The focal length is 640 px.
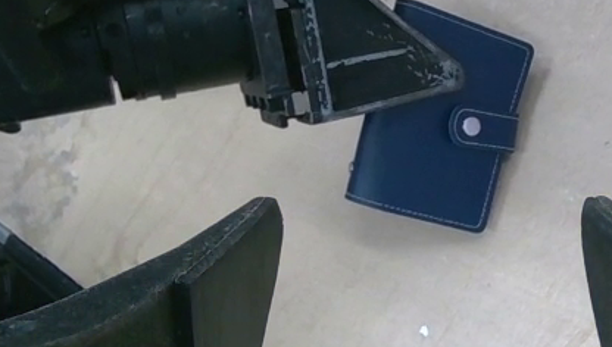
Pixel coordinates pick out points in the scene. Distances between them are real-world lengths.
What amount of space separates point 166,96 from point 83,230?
289 millimetres

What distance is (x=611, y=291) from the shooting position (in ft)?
0.390

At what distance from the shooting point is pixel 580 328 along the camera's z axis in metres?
0.293

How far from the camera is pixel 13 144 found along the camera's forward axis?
61.9 cm

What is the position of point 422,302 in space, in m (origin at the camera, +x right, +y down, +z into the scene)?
(0.064, 0.071, 0.348)

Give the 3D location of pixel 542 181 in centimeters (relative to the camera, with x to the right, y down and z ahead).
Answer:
(12.2, 0.5, 31.8)

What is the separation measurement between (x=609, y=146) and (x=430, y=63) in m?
0.100

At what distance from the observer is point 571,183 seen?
308mm

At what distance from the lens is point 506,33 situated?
0.345 m

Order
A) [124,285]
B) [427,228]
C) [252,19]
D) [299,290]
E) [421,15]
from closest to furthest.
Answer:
[124,285]
[252,19]
[421,15]
[427,228]
[299,290]

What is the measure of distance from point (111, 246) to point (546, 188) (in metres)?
0.333

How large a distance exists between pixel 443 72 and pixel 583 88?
0.259 feet

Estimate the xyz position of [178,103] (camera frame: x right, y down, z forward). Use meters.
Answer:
(-0.091, -0.052, 0.499)

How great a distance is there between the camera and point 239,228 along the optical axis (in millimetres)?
126

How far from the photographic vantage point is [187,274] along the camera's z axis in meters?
0.103

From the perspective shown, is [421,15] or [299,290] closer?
[421,15]

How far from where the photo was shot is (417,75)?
0.298 metres

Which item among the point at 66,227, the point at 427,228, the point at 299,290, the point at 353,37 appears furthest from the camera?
the point at 66,227

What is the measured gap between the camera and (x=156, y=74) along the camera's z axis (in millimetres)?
270

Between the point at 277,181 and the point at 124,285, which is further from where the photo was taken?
the point at 277,181

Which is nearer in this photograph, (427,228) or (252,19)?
(252,19)

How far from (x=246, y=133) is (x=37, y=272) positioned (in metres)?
0.215

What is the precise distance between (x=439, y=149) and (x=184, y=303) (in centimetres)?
23.6
